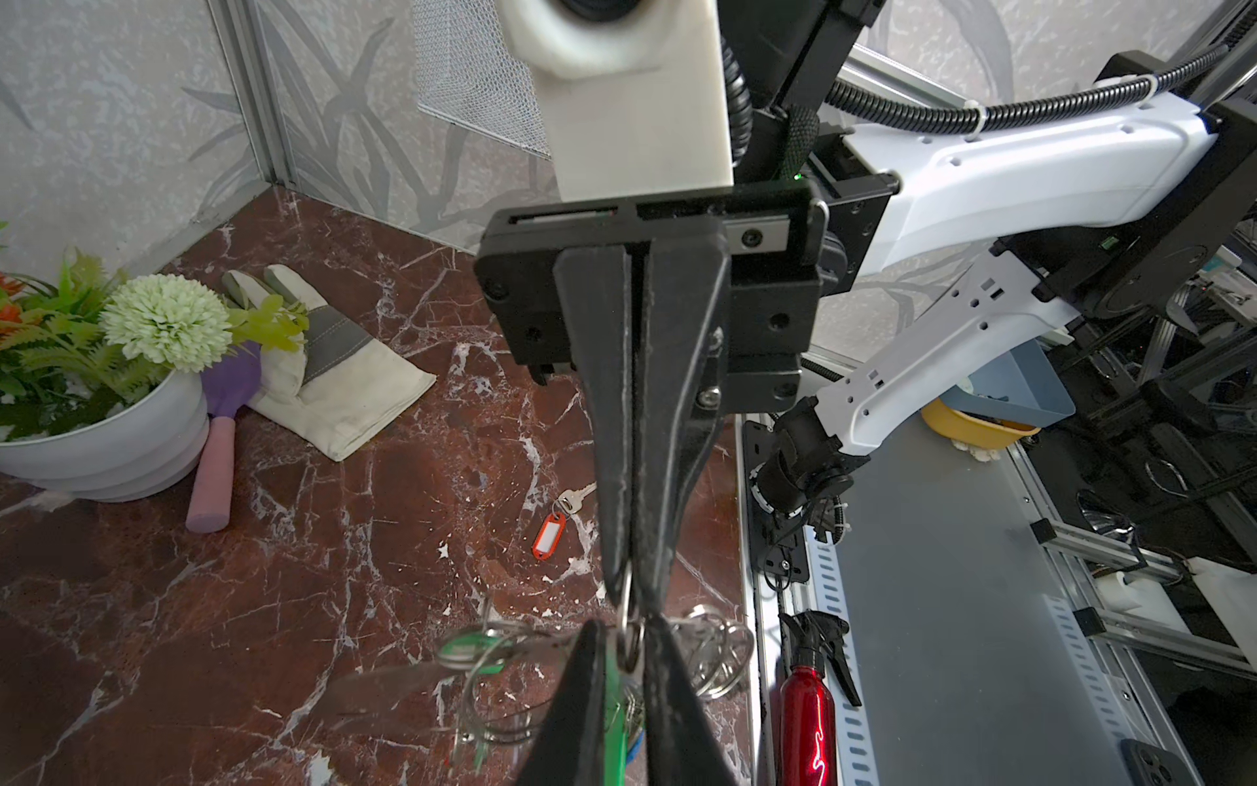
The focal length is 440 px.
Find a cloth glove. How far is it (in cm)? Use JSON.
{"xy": [338, 388], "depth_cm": 46.8}
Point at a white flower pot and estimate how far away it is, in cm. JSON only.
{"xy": [133, 454], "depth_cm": 31.7}
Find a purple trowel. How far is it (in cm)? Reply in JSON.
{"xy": [233, 378], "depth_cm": 41.5}
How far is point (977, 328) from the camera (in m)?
0.345
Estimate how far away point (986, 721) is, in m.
0.477
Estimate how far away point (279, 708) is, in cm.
31.8
